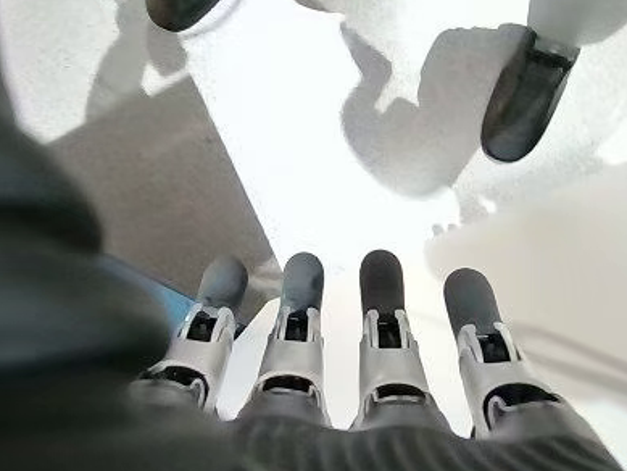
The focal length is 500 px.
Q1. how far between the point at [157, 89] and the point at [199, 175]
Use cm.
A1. 11.9 cm.

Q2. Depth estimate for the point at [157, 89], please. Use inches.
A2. 24.5 in.

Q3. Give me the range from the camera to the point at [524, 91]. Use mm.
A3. 495 mm.

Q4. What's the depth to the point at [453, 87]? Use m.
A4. 0.553 m.

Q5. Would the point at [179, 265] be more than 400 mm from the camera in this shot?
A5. Yes.

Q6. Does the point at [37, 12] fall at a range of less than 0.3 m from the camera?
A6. No.

